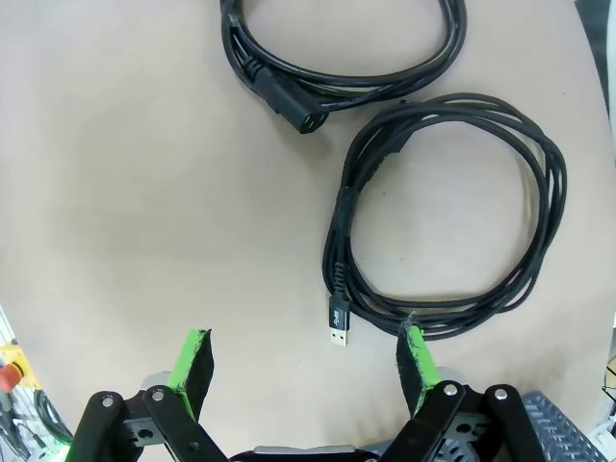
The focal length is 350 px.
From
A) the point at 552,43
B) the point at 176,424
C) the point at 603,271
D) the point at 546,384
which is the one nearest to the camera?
the point at 176,424

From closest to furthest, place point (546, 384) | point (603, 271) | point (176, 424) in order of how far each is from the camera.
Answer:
point (176, 424), point (603, 271), point (546, 384)

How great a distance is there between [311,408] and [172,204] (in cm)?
19.0

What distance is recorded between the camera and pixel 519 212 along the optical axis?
220 mm

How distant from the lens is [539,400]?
9.50 inches

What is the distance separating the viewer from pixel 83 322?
0.249 meters

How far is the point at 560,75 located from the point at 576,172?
77 mm

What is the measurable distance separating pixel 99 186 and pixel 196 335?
15.7 centimetres

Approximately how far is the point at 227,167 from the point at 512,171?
197 mm

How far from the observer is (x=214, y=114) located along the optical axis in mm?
210

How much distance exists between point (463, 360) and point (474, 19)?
25.8 centimetres

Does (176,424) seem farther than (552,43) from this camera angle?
No

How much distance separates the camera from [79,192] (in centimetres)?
22.4

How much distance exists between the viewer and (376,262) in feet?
0.756

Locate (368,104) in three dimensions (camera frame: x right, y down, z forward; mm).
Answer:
(38, -85, 207)

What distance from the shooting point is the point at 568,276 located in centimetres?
23.1

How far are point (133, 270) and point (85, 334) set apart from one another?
8.9 centimetres

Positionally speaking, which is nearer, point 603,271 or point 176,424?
point 176,424

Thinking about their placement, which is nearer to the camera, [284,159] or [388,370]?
[284,159]

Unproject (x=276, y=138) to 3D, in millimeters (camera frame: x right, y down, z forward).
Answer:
(-20, -64, 214)

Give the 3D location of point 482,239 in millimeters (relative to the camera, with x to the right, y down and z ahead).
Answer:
(124, 0, 225)

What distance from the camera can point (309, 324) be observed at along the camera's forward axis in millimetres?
242

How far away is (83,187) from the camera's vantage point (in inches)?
8.75
